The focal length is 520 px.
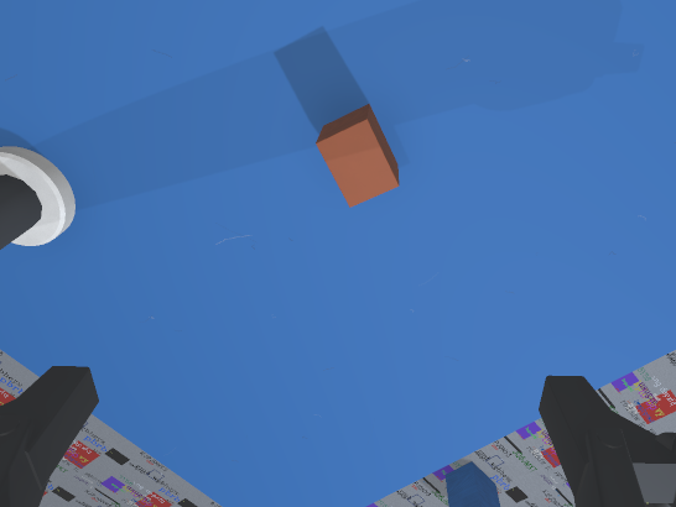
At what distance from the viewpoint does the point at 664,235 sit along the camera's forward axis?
1.488ft

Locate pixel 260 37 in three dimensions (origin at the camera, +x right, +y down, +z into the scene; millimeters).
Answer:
(-60, -168, 407)

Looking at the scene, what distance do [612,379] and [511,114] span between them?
0.310 m

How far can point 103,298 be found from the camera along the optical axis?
538 mm

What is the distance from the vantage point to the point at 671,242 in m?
0.456

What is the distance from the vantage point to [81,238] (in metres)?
0.506

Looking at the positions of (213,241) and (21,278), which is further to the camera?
(21,278)

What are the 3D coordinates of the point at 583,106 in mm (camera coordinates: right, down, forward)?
(197, -118, 409)

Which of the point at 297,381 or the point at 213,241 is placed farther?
the point at 297,381

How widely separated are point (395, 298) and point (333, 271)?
6.7 cm

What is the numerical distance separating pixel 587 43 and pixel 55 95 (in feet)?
1.409

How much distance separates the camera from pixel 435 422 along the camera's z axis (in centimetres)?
58.2

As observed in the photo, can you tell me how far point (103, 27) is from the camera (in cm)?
41.4

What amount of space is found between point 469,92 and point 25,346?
528mm

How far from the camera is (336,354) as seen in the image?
1.797 feet

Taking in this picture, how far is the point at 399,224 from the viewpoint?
0.471 meters
